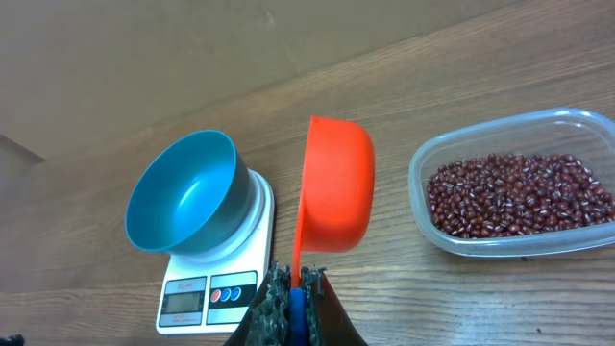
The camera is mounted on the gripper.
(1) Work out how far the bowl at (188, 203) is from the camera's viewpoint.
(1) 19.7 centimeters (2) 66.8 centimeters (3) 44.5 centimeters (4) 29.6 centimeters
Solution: 3
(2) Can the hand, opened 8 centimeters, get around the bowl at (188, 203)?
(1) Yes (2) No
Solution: 2
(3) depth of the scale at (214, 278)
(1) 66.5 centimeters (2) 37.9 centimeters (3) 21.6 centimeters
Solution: 2
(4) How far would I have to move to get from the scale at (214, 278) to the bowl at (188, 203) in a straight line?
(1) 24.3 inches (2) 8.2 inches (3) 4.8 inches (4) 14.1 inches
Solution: 3
